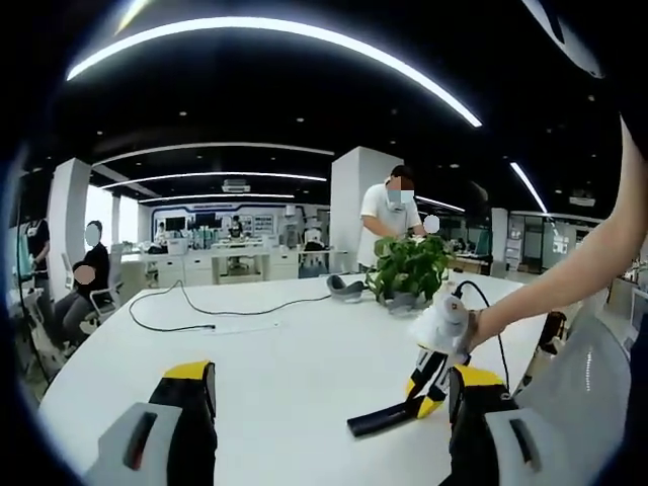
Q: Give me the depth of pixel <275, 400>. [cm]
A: 30.9cm.
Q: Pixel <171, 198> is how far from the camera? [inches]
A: 169.0in.
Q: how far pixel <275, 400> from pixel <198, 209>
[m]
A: 5.815m.
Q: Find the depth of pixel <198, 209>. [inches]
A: 183.5in.
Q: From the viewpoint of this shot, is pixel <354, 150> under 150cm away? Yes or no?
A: No.
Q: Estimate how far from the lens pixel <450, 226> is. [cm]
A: 489.6cm.
